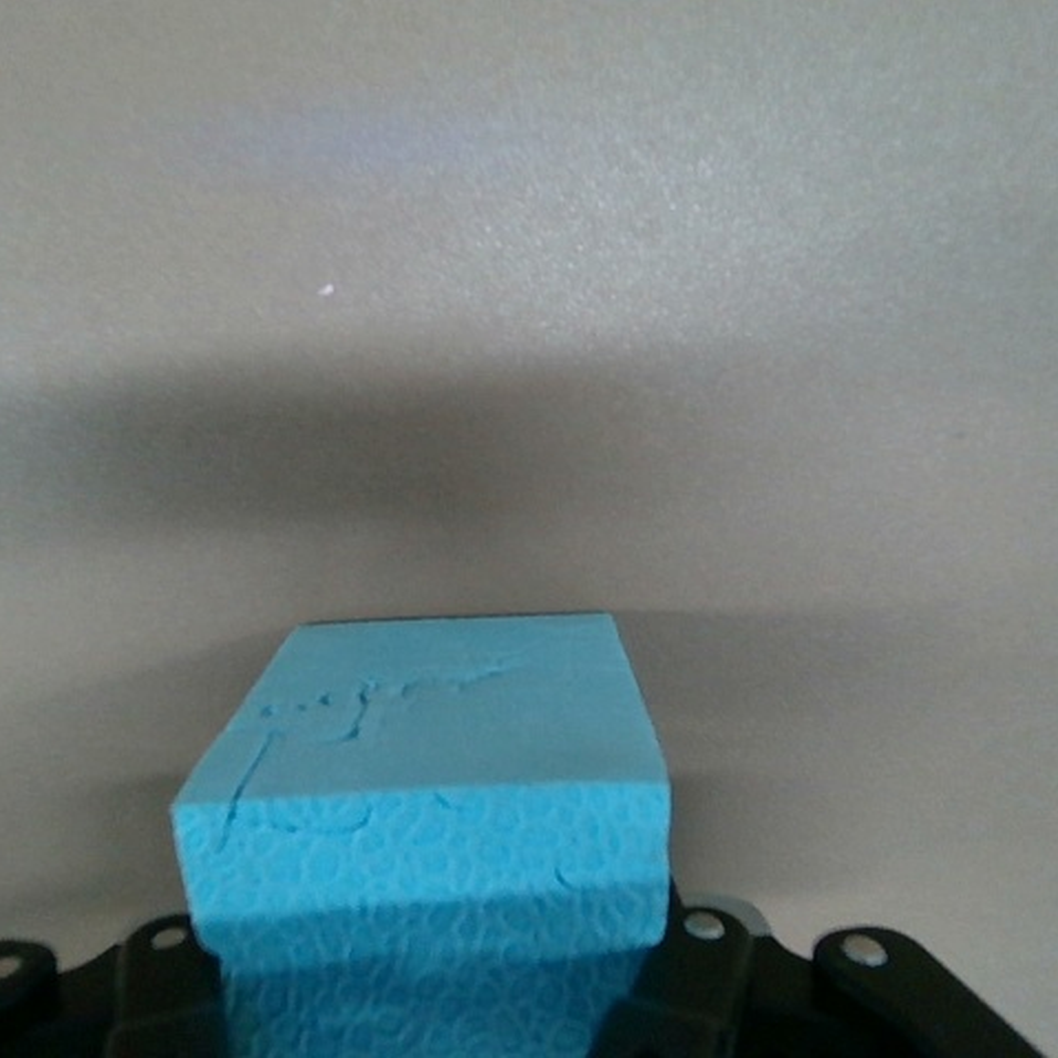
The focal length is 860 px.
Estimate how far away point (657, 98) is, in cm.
13.8
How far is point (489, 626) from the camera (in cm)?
15.3
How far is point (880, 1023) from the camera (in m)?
0.093
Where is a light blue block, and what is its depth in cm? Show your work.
Location: (429, 794)
Opposite edges: (173, 808), (667, 788)
Span in pixels = √((667 - 173)² + (808 - 788)²) = 494 px
Physical span ≈ 5.7 cm
Depth = focal length · physical span / span in pixels = 860 · 5.7 / 494 = 9.9 cm
